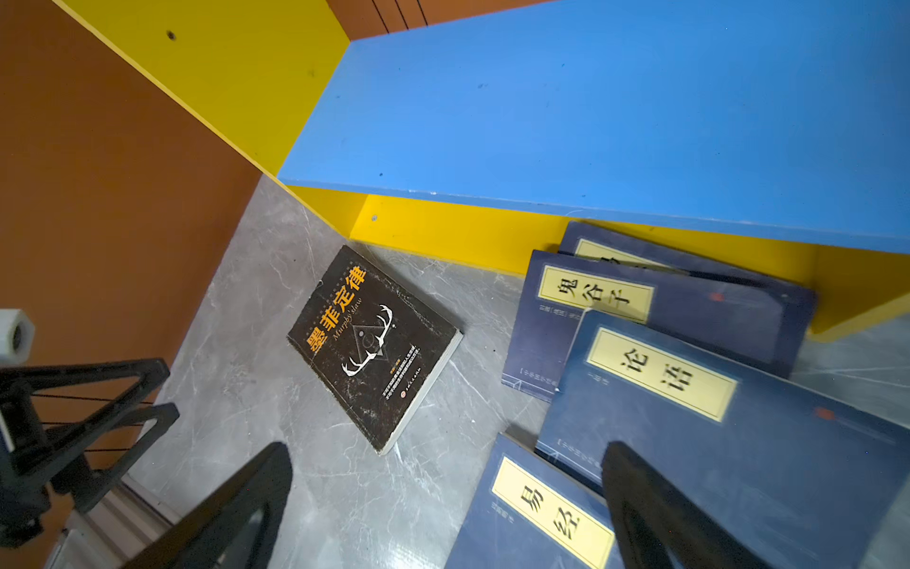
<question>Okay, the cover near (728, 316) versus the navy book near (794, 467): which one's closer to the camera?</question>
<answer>navy book</answer>
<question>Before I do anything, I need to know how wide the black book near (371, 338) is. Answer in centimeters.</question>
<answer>14.3</answer>
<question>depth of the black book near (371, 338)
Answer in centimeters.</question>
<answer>38.5</answer>
